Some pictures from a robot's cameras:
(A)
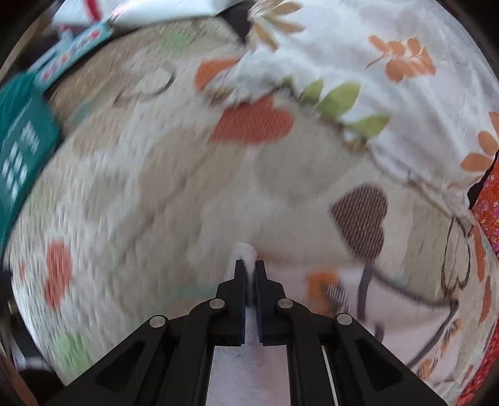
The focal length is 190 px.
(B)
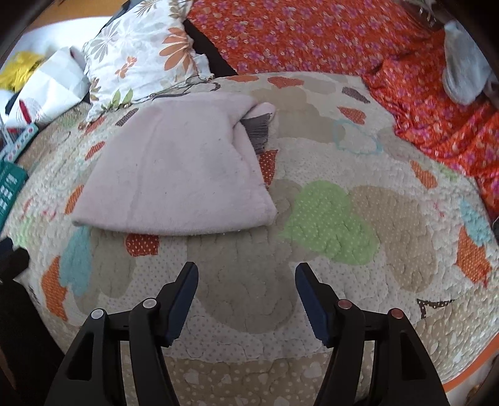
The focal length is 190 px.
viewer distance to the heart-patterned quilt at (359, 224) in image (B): 153 millimeters
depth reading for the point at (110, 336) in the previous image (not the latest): 132 millimeters
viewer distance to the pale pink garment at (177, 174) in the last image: 171 millimeters
